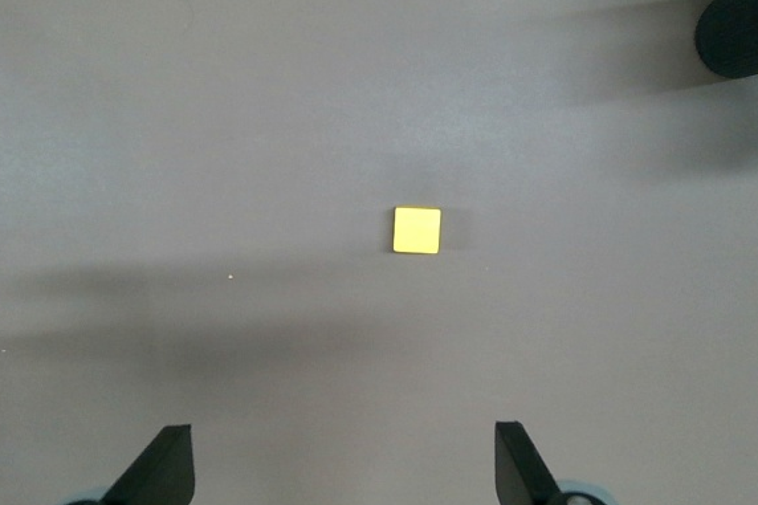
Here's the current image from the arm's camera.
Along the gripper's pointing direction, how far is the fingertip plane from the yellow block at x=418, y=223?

41 centimeters more.

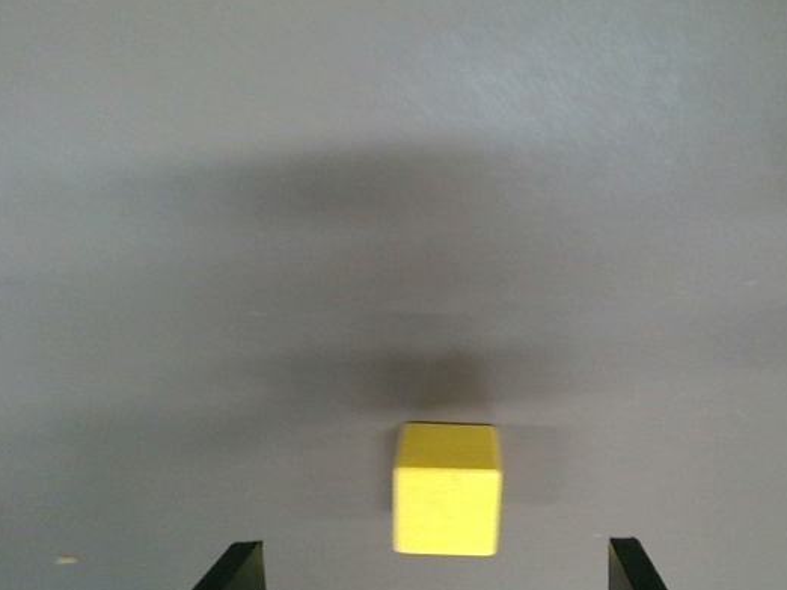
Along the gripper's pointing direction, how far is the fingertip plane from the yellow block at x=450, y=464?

12 centimeters more.

